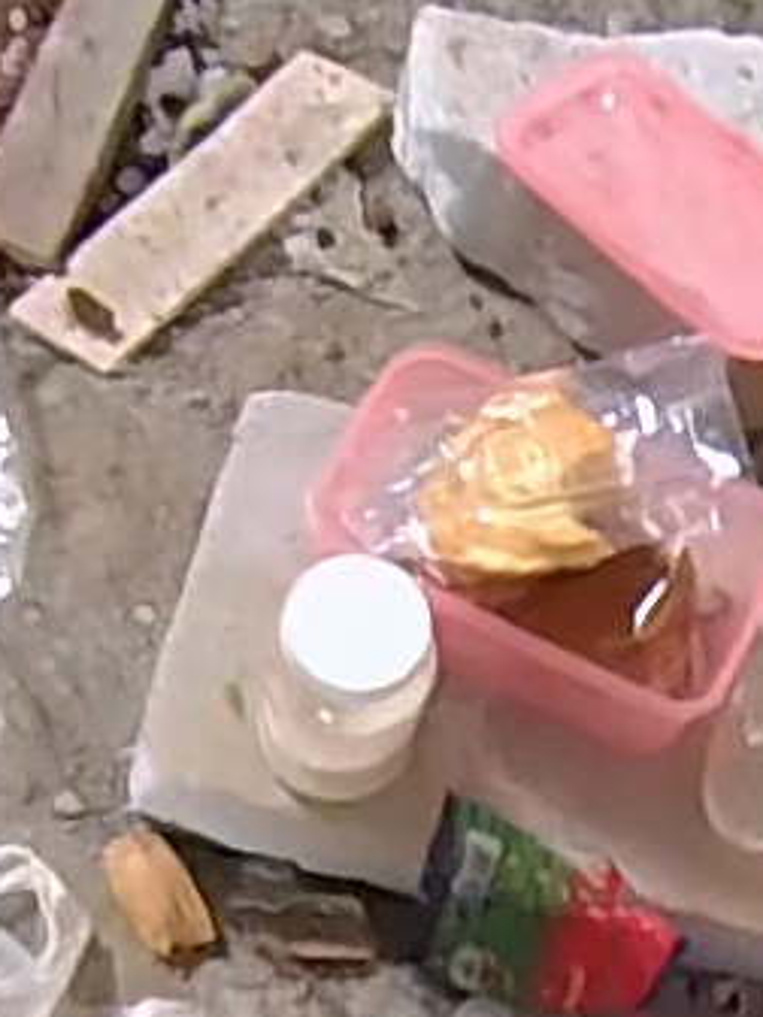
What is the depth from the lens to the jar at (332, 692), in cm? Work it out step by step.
Edges: (343, 553), (343, 803)
True size parallel to the image plane: about 9.8 cm
Size in the image = 803 - 553 = 250 px
Focal length: about 1730 px
Depth = focal length * true size / size in the image = 1730 * 9.8 / 250 = 67.8 cm
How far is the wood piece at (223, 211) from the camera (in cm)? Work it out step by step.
Edges: (54, 348), (363, 75)
True size parallel to the image plane: about 22.3 cm
Size in the image = sqrt((363 - 54)^2 + (348 - 75)^2) = 412 px
Depth = focal length * true size / size in the image = 1730 * 22.3 / 412 = 93.6 cm
